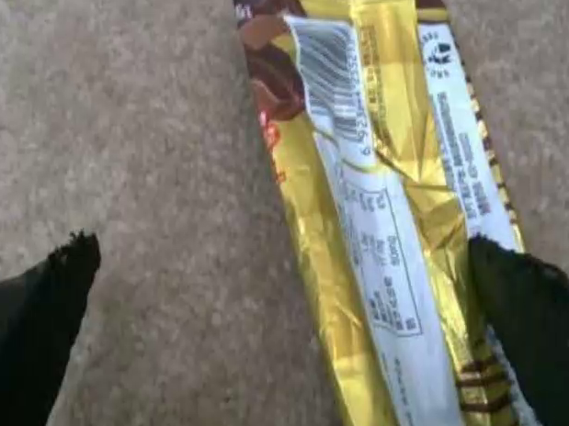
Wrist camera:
Pixel (163, 246) has a depth from the camera of 12.6cm.
Pixel (121, 284) has a depth from the camera of 12.1cm.
Pixel (95, 15) has a depth from the camera of 15.2cm.
